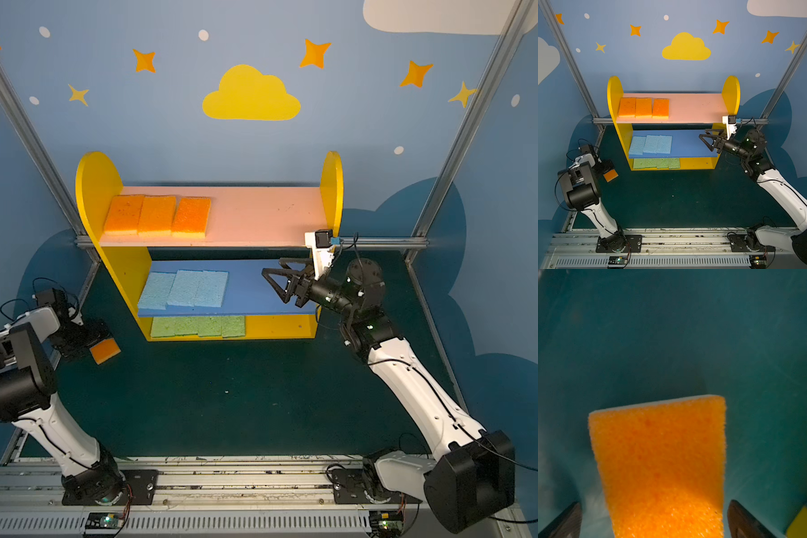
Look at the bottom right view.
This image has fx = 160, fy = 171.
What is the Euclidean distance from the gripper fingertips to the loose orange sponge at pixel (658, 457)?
0.035 meters.
